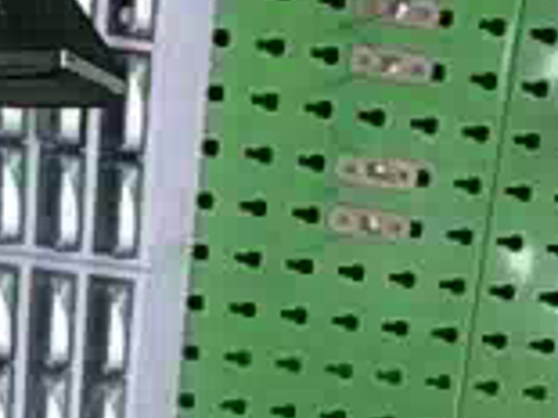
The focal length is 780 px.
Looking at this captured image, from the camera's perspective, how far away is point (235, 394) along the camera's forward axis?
0.545 metres

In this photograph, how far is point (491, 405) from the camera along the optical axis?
53.7cm

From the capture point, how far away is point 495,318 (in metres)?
0.530

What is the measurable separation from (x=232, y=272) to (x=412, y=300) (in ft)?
0.405

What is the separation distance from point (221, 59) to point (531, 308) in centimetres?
26.6

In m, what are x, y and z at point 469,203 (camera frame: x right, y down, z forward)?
(0.130, -0.004, 0.525)

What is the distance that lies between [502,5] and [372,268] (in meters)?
0.197

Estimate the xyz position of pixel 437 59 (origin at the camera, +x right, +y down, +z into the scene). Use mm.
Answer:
(105, -99, 517)

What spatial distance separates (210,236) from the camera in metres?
0.533

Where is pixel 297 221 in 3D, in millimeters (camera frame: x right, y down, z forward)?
(14, 9, 533)

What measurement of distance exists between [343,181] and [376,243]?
47 millimetres

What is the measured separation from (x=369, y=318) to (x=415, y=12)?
20.8 centimetres

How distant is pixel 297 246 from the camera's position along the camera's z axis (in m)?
0.533

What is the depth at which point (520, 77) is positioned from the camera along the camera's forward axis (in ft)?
1.680

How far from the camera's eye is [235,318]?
539 mm

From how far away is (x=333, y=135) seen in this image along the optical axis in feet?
1.731

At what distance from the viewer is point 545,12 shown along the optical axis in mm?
506

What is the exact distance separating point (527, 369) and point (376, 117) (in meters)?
0.208
